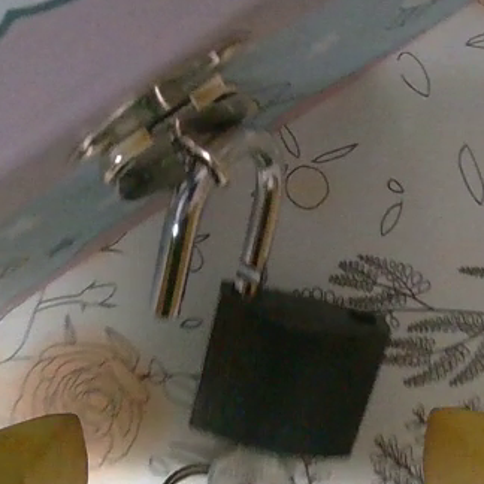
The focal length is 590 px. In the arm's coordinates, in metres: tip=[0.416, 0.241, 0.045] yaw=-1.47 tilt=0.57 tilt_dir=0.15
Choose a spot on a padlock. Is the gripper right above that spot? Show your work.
Padlock: at (293, 360)
Where the gripper would land: (257, 435)
Gap right in the picture ≈ 0.006 m
Gap up in the picture ≈ 0.012 m
Picture right, in the arm's axes = (cos(yaw), sin(yaw)) = (cos(-1.47), sin(-1.47)) = (0.101, -0.995)
Picture up, in the arm's axes = (-sin(yaw), cos(yaw)) = (0.995, 0.101)
Move = gap right × picture right + gap up × picture up = 0.006 × (0.101, -0.995) + 0.012 × (0.995, 0.101) = (0.013, -0.005) m
Goal = tip + move = (0.416, 0.241) + (0.013, -0.005) = (0.429, 0.236) m
Distance to move = √(0.013² + (-0.005)²) = 0.014 m
Lined up (within 0.02 m)? 0.014 < 0.02, so yes
